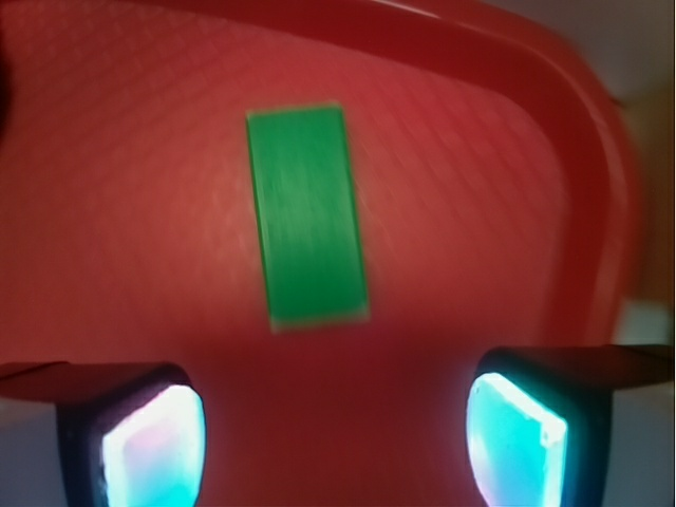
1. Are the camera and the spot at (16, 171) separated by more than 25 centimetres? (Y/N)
N
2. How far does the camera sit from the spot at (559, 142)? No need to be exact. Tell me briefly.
Seen from the camera, the spot at (559, 142) lies at a depth of 13 centimetres.
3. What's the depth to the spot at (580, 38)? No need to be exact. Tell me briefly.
The distance from the camera to the spot at (580, 38) is 12 centimetres.
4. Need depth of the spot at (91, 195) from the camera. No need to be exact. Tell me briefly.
The spot at (91, 195) appears at a camera distance of 12 centimetres.
